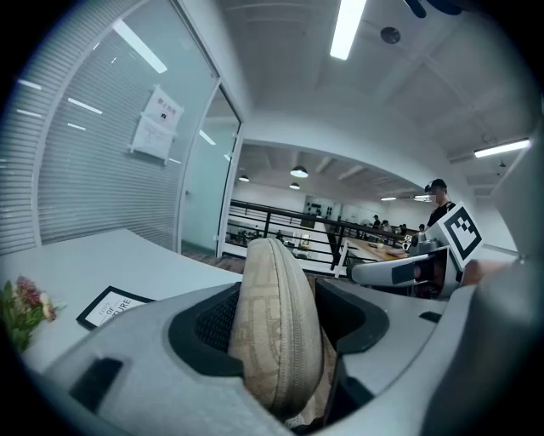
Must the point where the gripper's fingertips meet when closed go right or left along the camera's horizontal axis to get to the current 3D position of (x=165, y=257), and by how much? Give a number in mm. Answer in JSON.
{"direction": "left", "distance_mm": 484}

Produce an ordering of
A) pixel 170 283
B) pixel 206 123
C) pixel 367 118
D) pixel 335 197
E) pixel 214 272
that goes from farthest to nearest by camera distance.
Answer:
1. pixel 335 197
2. pixel 367 118
3. pixel 206 123
4. pixel 214 272
5. pixel 170 283

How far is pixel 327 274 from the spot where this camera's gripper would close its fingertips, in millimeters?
2387

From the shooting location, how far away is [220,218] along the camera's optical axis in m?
2.01

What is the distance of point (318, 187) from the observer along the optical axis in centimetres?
386.9

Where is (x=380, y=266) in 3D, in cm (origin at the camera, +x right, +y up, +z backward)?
(11.6, -5.3, -11.4)

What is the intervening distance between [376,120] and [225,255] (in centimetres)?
401.0

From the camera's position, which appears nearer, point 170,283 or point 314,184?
point 170,283

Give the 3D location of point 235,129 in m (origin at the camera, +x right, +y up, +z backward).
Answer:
(-0.657, 1.453, -1.799)

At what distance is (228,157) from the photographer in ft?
6.14

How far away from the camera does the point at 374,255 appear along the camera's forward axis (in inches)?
48.42

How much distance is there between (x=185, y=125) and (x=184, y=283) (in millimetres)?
1236

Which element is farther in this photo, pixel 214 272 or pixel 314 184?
pixel 314 184

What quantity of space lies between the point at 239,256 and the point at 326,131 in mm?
2758

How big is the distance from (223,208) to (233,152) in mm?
940

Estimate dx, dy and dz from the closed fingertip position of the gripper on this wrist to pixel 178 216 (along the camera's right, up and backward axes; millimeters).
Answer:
(-936, 67, -959)

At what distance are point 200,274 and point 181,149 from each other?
1099 millimetres

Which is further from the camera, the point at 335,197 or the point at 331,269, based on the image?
the point at 335,197

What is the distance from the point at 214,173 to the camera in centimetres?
162.3

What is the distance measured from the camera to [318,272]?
2.12 m

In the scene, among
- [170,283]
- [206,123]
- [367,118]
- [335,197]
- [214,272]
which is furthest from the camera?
[335,197]

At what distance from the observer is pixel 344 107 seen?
1.88 metres

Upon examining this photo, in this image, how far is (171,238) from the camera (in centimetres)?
102.6

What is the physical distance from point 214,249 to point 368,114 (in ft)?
13.01

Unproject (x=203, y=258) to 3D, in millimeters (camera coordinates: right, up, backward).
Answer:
(-1176, -662, -1898)

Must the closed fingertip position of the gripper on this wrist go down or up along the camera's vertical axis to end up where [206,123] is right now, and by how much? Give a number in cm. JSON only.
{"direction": "up", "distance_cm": 109.1}

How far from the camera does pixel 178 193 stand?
1025mm
